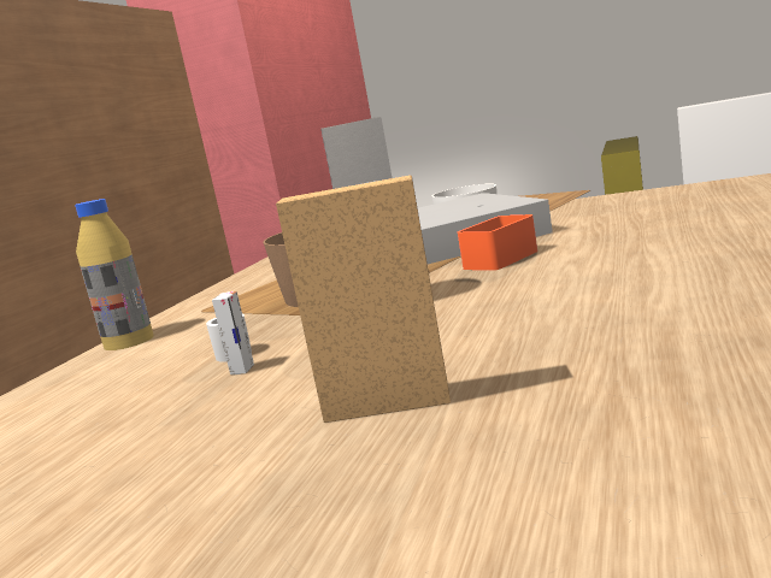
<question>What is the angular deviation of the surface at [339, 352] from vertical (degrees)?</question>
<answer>0</answer>
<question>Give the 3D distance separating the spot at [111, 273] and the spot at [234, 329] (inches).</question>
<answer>8.7</answer>
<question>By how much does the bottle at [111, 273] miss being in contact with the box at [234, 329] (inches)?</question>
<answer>7.6</answer>
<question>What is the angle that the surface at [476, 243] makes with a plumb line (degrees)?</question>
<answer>0</answer>
